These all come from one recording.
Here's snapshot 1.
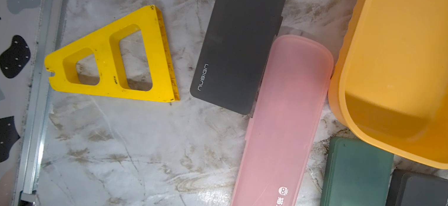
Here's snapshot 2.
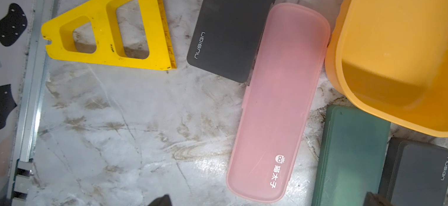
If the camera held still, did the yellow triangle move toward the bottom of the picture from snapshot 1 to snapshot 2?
No.
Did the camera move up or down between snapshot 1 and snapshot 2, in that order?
Down.
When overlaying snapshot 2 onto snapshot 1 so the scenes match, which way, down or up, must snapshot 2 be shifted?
Down.
